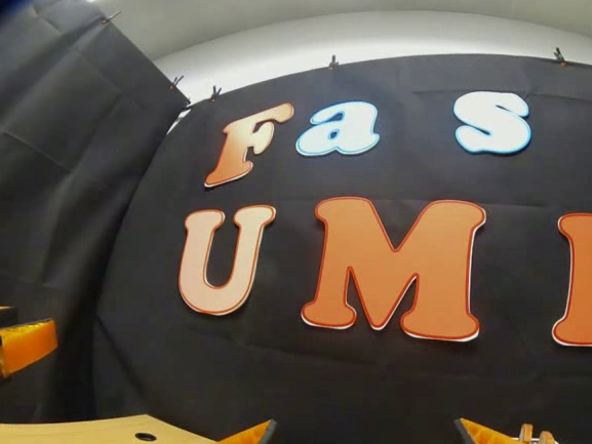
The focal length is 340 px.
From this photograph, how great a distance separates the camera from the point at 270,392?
0.57m

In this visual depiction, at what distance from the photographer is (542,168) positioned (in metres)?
0.53

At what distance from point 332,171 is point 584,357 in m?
0.67

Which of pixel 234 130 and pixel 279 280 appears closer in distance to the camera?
pixel 279 280

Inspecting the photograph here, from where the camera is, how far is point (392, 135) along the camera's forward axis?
71.9cm

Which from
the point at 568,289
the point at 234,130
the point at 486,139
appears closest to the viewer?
the point at 568,289

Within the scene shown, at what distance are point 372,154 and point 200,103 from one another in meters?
0.82

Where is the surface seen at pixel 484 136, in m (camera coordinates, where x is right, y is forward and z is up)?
(0.400, 0.624, 0.237)

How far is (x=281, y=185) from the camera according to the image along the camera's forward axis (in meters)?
0.77

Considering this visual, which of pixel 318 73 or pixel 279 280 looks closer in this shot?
pixel 279 280

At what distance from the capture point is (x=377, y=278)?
56.9 centimetres

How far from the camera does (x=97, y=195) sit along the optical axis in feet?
2.94

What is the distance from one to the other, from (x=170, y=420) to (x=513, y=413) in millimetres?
767

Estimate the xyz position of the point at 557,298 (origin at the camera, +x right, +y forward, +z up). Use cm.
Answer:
(44.3, 41.4, -13.1)

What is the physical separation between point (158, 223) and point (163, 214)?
0.03 meters

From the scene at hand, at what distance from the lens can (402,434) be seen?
445mm

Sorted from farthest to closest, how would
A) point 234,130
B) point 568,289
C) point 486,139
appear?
point 234,130, point 486,139, point 568,289

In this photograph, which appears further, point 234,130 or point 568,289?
point 234,130

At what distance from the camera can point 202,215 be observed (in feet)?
2.70

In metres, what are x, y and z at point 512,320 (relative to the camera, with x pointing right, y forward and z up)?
(0.360, 0.437, -0.177)

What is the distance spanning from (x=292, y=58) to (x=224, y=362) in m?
1.20

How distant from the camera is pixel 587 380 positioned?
0.33 m

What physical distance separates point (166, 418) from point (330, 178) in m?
0.77
